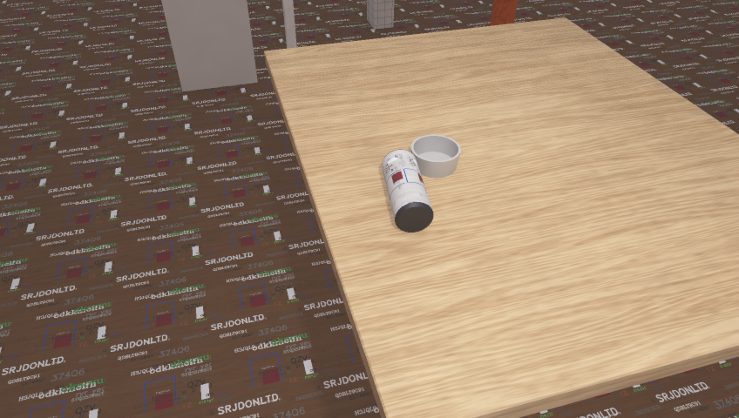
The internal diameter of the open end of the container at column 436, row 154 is 3 inches.
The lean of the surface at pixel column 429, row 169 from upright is 6 deg.
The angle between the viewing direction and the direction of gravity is 50 deg.
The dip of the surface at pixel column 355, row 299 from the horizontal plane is 0 deg.
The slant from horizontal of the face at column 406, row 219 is 90 deg.
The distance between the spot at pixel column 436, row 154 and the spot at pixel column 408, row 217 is 8 inches.
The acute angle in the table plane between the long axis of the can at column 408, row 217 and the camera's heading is 7 deg.
